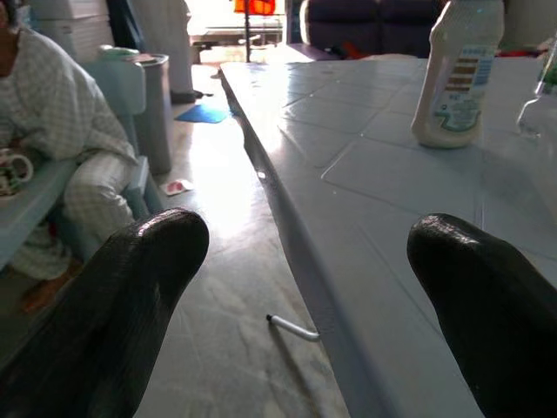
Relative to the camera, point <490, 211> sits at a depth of 23 centimeters.
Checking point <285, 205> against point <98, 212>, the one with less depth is point <285, 205>.
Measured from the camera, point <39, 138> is 88 centimeters away.
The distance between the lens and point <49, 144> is 87 centimeters.
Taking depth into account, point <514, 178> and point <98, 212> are 86 centimeters apart.
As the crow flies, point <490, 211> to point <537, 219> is 3 centimeters.
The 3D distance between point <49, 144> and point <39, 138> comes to 3 centimeters.
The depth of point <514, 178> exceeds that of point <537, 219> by 5 centimeters.
